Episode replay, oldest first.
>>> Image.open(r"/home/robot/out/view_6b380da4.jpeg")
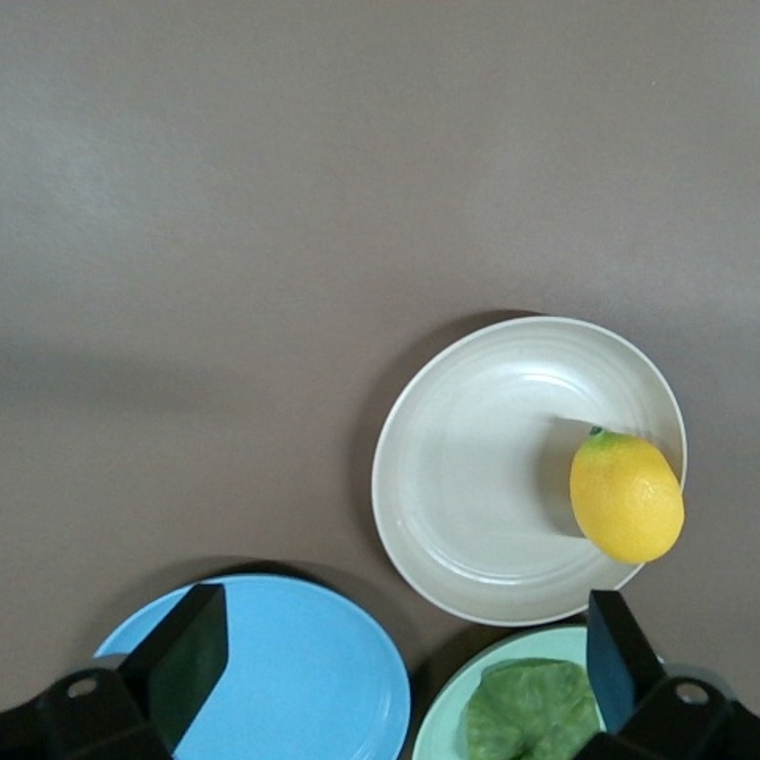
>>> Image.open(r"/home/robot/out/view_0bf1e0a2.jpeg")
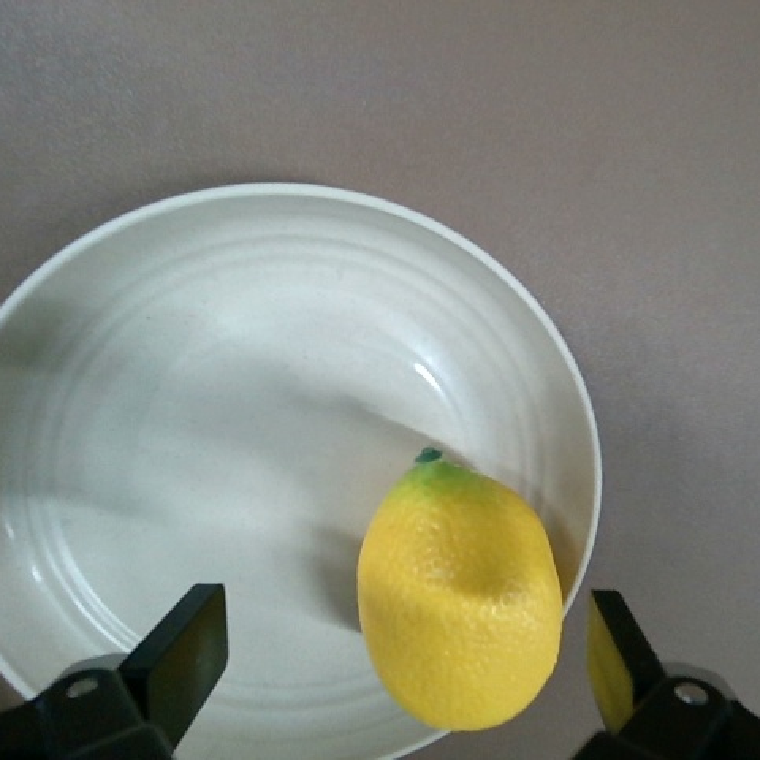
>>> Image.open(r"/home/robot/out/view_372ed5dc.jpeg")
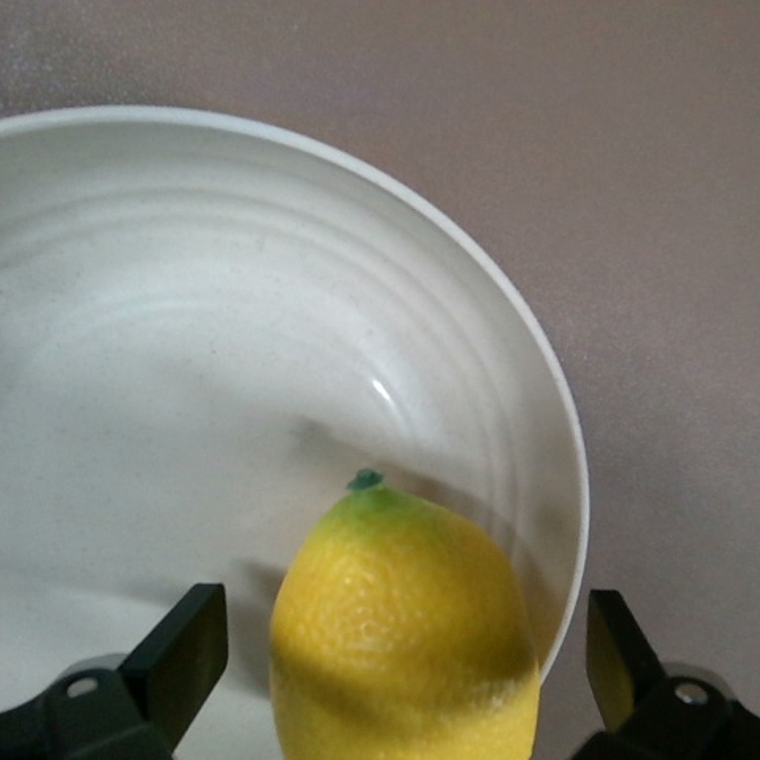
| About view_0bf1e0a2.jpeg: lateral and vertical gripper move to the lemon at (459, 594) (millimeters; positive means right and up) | [14, 7] |
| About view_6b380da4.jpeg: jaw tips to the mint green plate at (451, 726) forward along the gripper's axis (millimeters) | 235 |
